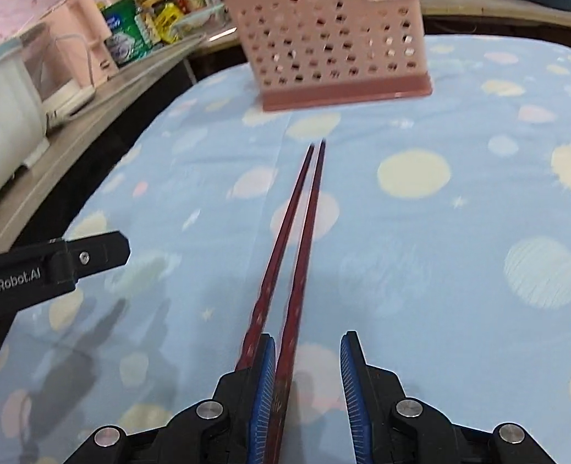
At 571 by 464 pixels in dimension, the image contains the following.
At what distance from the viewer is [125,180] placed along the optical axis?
368 millimetres

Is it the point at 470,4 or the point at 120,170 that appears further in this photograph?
the point at 470,4

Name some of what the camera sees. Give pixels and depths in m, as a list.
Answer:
- chopsticks (306, 232): 0.216 m
- holder (333, 45): 0.290 m

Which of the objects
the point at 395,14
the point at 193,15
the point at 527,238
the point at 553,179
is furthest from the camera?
the point at 193,15

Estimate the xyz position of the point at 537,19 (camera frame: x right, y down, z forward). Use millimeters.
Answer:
(472, -431, 427)

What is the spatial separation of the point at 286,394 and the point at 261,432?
0.074 m

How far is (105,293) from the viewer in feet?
0.796

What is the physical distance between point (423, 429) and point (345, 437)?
0.250ft

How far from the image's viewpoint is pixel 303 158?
27.7 centimetres

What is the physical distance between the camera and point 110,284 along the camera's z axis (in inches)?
9.74

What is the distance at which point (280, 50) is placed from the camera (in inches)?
12.24

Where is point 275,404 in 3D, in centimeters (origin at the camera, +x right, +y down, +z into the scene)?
(-0.6, 7.9, 14.4)

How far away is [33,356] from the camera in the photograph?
0.724ft

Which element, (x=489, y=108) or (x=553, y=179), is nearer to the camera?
(x=553, y=179)

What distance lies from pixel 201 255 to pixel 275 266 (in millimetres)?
62

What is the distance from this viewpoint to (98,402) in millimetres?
174

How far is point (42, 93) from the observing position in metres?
0.617
